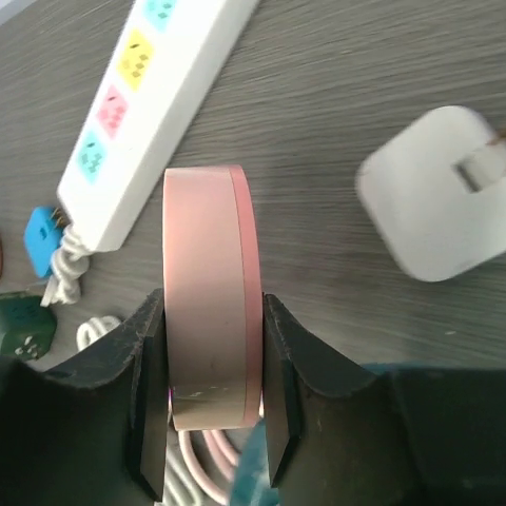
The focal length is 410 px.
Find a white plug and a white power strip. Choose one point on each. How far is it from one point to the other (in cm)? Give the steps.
White plug: at (449, 199), depth ≈ 16.9 cm
White power strip: at (175, 44), depth ≈ 25.7 cm
Offset in the image plane ≈ 16.5 cm
Depth offset = 25.7 - 16.9 = 8.8 cm
Straight-line distance = √(offset in the image plane² + depth offset²) = √(16.5² + 8.8²) = 18.7 cm
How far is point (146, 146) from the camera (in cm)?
28.3
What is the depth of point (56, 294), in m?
0.401
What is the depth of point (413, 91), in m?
0.192
